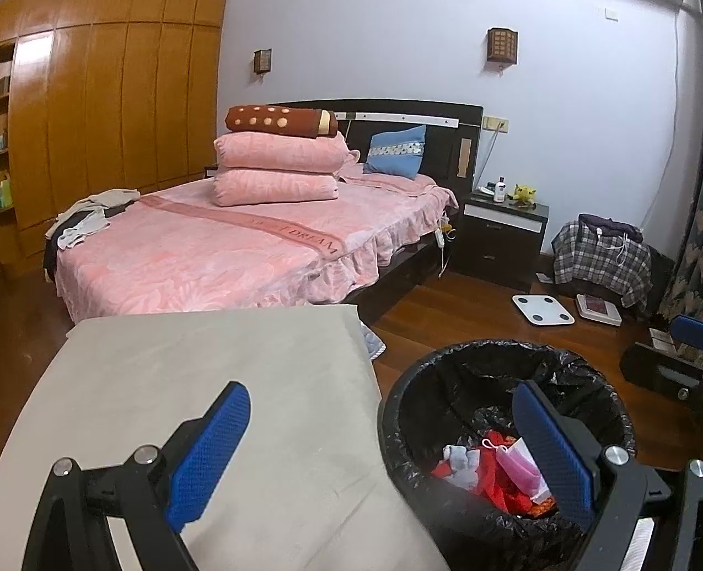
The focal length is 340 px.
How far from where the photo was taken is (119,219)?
137.6 cm

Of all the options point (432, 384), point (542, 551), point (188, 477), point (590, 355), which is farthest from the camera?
point (590, 355)

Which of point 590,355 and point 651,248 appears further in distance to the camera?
point 651,248

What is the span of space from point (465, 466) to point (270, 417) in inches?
10.49

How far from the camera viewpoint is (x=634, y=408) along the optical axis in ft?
2.997

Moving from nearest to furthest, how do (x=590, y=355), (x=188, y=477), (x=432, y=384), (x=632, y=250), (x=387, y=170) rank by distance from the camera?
(x=188, y=477), (x=432, y=384), (x=590, y=355), (x=632, y=250), (x=387, y=170)

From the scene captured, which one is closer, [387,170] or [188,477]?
[188,477]

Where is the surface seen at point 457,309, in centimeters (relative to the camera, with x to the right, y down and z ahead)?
(51.9, 11.7, 161.1)

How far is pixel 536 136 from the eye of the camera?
1.731 m

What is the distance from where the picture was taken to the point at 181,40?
2.452m

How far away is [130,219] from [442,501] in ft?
5.489

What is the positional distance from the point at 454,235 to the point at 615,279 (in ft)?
3.332

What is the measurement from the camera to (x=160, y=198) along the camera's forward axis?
68.78 inches

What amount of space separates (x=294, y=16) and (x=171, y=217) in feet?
7.640

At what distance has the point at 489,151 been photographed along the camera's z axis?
6.364 feet

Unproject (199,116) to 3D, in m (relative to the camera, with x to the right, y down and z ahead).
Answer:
(-1.672, -1.811, 3.068)

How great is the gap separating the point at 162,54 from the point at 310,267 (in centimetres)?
313.8

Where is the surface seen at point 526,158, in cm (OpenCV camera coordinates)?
(107.8, -81.2, 182.0)

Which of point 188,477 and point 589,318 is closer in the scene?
point 188,477

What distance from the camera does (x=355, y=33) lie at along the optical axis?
2.108 m

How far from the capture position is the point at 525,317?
1.538 meters

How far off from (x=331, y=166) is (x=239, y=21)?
9.067 ft

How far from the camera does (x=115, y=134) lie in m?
2.334
